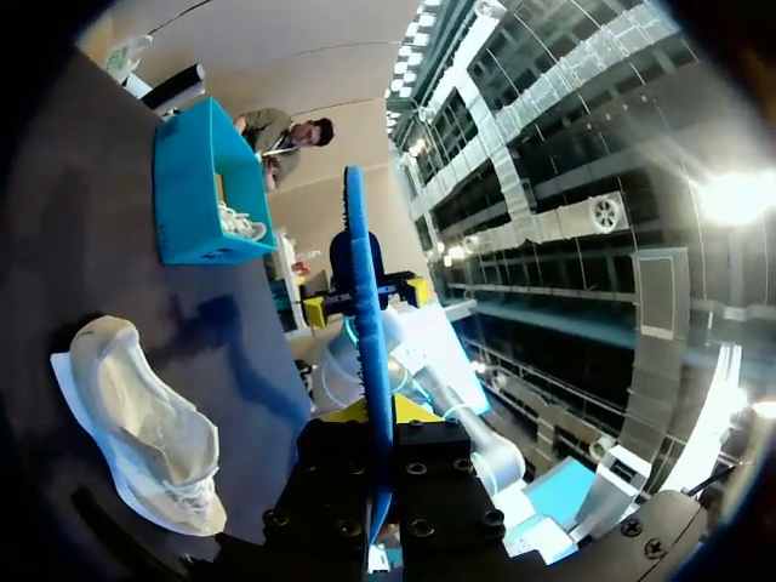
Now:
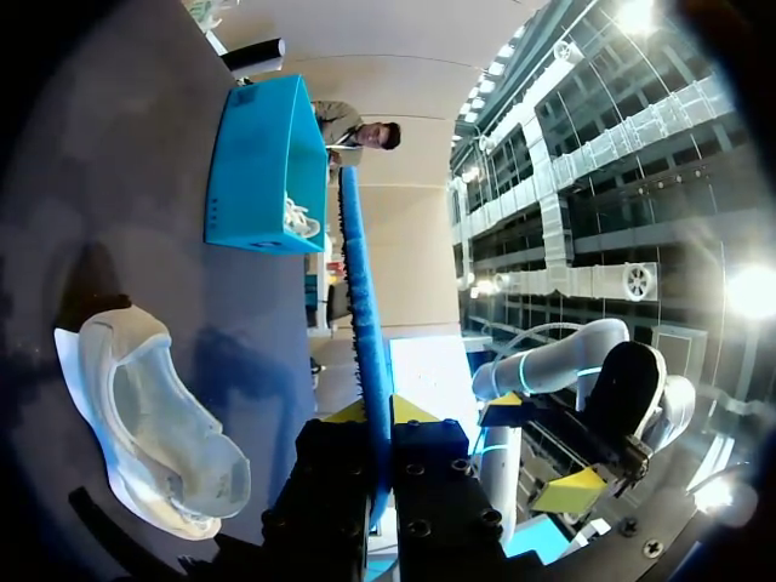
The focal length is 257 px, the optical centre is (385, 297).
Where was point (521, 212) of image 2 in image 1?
[475, 172]
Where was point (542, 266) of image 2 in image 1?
[507, 219]
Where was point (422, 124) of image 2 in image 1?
[353, 109]
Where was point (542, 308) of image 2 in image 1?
[517, 260]
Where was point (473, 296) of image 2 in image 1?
[447, 264]
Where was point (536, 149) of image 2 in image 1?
[476, 108]
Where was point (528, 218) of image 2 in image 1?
[483, 177]
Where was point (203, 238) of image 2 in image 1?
[159, 261]
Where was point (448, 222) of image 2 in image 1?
[404, 199]
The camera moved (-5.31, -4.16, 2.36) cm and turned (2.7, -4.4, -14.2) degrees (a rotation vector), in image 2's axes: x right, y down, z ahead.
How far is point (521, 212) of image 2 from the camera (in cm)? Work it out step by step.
Match in image 1: (475, 172)
Lens distortion: too large to triangulate
Estimated depth ≈ 499.7 cm
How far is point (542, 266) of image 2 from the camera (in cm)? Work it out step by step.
Match in image 1: (507, 219)
Lens distortion: too large to triangulate
Estimated depth ≈ 479.8 cm
